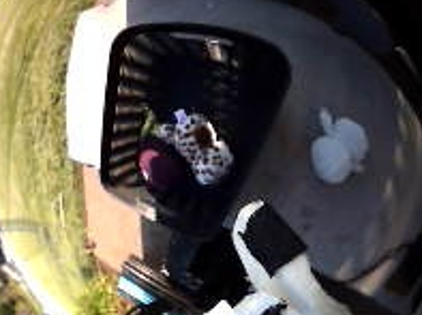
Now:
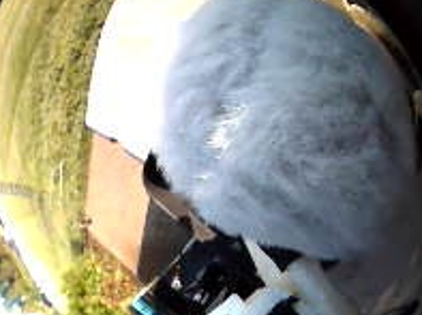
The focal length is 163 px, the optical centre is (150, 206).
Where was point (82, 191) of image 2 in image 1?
[82, 219]
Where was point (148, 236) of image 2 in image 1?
[147, 247]
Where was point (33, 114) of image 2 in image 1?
[27, 156]
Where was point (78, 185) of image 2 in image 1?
[78, 213]
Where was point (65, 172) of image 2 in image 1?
[64, 203]
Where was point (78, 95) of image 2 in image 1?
[63, 133]
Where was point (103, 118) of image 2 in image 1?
[80, 149]
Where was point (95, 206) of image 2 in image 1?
[96, 230]
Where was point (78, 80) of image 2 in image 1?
[62, 120]
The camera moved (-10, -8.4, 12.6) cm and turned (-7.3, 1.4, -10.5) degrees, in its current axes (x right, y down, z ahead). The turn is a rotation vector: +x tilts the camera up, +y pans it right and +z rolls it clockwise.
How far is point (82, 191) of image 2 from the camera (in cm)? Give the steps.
In image 1: (82, 219)
Lens distortion: small
With the camera's turn undone = (82, 219) rotated by (7.3, -1.4, 10.5) degrees = (78, 185)
Shift in y = 185 - 191 = -6 px, too small to triangulate
Depth ≈ 170.9 cm
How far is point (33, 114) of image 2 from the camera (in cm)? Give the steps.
In image 1: (27, 156)
Lens distortion: too large to triangulate
Depth ≈ 174.6 cm
